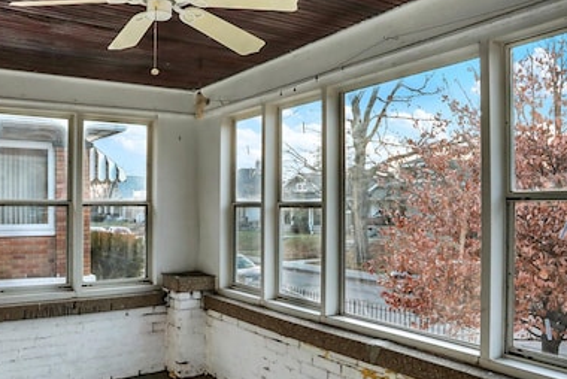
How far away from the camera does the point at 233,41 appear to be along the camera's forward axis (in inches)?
100

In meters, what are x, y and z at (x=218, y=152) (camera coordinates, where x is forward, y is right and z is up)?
(4.86, -0.61, 0.33)

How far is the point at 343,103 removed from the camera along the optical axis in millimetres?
3703

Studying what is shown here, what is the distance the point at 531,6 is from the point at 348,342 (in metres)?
2.02

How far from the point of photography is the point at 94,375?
4.47 metres

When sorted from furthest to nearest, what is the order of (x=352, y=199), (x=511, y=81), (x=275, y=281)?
1. (x=275, y=281)
2. (x=352, y=199)
3. (x=511, y=81)

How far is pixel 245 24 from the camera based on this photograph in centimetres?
332

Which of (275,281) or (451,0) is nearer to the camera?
(451,0)

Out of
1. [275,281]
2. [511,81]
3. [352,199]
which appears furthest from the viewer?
[275,281]

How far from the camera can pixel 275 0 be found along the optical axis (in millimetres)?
2111

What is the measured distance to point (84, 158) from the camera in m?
4.64

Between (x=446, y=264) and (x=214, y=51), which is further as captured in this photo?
(x=214, y=51)

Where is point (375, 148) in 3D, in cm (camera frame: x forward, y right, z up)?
(347, 57, 25)

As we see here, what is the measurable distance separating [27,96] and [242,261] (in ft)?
7.65

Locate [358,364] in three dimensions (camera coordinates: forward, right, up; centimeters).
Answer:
(325, 45, -107)

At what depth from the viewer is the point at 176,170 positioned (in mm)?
5080

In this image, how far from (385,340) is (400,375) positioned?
24cm

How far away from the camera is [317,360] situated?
357 cm

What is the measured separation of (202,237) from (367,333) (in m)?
2.29

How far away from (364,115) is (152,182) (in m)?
2.30

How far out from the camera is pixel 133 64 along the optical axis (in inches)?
165

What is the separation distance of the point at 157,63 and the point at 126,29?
1.77 metres

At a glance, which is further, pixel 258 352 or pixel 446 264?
pixel 258 352
